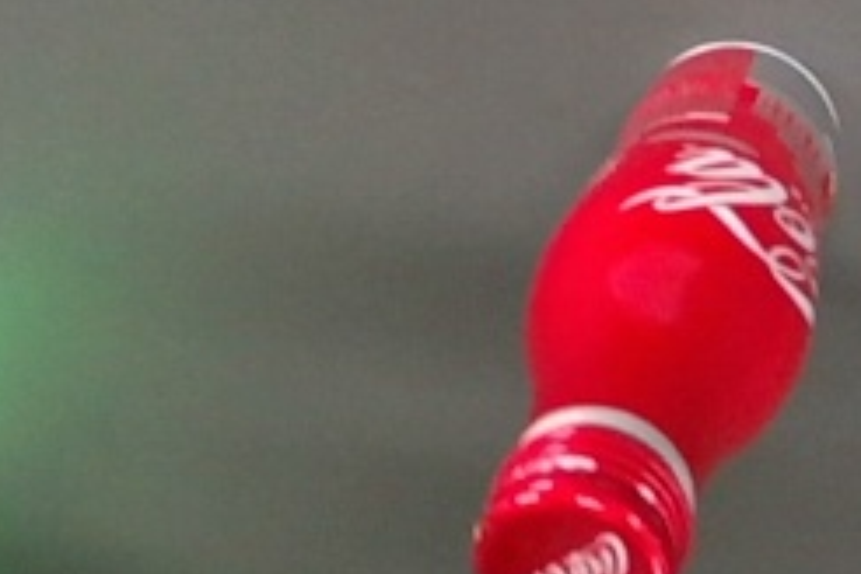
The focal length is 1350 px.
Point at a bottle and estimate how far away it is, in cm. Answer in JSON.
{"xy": [670, 306], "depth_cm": 21.3}
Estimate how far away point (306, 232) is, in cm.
37.8
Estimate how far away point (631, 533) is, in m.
0.169
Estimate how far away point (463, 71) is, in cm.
35.2
